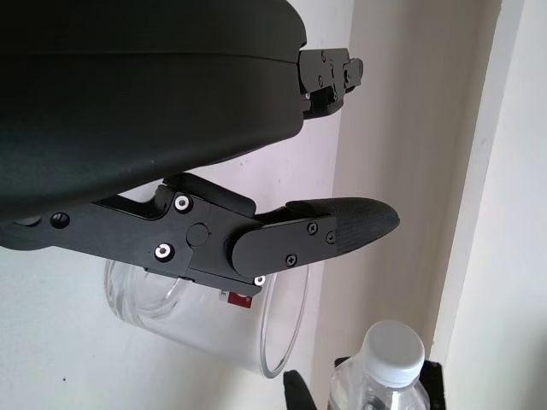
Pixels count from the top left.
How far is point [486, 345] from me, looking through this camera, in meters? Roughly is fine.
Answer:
It's about 0.51 m away.
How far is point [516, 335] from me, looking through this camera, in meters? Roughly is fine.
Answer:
It's about 0.50 m away.
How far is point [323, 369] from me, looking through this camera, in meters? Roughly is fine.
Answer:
It's about 0.59 m away.
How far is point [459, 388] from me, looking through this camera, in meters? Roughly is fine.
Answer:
It's about 0.52 m away.
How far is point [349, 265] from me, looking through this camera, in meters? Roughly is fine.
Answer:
It's about 0.55 m away.
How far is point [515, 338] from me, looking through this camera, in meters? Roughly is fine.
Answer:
It's about 0.50 m away.
